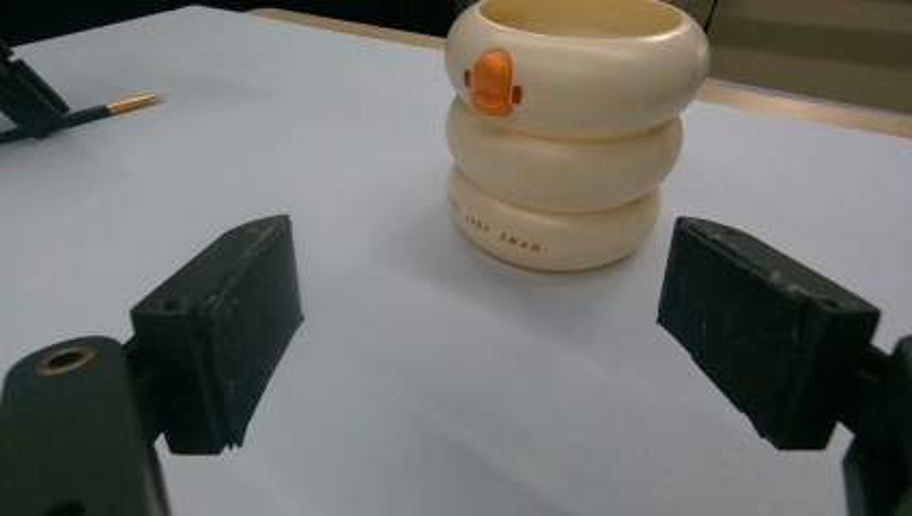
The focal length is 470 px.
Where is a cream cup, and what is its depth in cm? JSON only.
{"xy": [575, 69], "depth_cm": 15.3}
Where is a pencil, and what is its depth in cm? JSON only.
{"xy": [80, 117], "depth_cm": 33.5}
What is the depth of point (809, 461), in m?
0.145
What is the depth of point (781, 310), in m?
0.072
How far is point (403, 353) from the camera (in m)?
0.180
